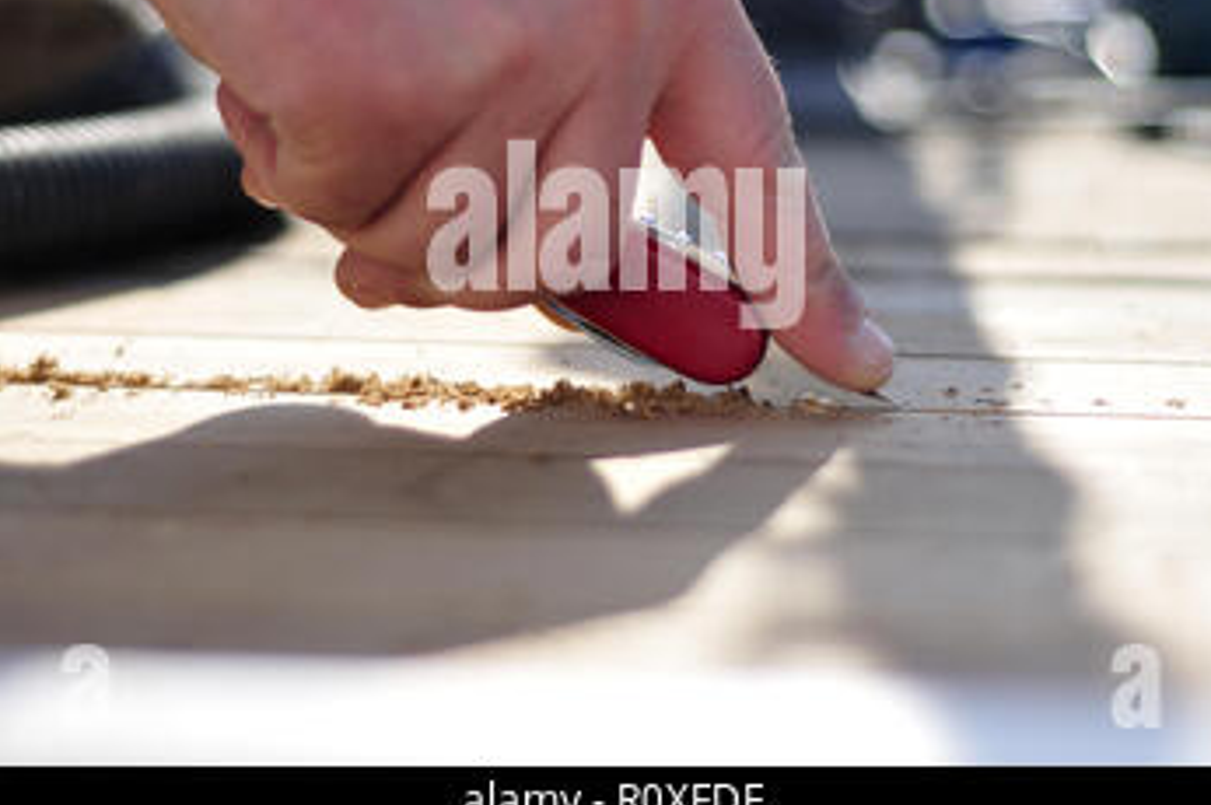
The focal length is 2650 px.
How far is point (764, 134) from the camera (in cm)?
51.0
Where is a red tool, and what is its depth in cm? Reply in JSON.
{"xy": [673, 320], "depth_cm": 54.0}
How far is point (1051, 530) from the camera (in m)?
0.464
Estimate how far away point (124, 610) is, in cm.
43.1
